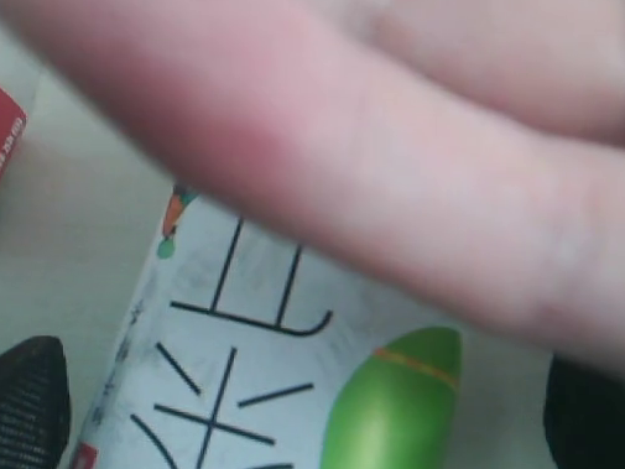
Q1. What's the distance from my viewpoint to the point at x=171, y=217? No need to be exact. Tell me briefly.
A1. Roughly 11 centimeters from the viewpoint.

Q2. Of the point at x=12, y=260 and the point at x=464, y=17, which lies nearer to the camera? Tell me briefly.
A2. The point at x=464, y=17 is closer.

Q3. Estimate the real-world distance between the point at x=32, y=280 and the point at x=603, y=86. No need to be exact. Tell me briefly.
A3. Approximately 17 centimeters.

Q4. The point at x=438, y=34 nearer to the lens than the point at x=279, y=335? Answer yes or no.
A4. yes

Q5. How far off is the point at x=603, y=86 from whoever took this picture? No need to be exact. Tell me briefly.
A5. Depth: 6 centimeters.

Q6. The point at x=32, y=280: more than 8 centimeters from the lens or not? Answer yes or no.
A6. yes

